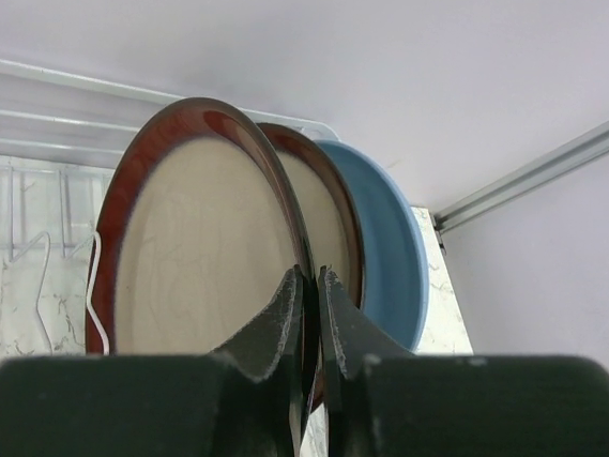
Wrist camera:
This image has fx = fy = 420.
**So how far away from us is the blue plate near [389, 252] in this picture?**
10.3 inches.

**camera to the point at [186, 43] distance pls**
10.5 inches.

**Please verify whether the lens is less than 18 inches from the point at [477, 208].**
No.

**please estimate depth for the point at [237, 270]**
7.8 inches.

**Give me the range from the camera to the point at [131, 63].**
10.8 inches.

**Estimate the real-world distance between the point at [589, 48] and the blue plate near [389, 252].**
10.9 inches.

